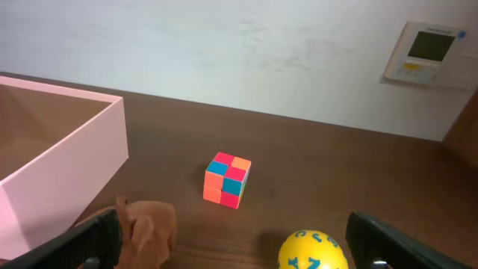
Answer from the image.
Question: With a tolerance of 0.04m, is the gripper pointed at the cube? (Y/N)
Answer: N

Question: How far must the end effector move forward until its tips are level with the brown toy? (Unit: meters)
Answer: roughly 0.089m

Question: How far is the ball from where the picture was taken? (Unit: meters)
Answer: roughly 0.213m

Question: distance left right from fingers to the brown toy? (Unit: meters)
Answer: left 0.079m

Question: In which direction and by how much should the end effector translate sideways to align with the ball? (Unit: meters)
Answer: right 0.068m

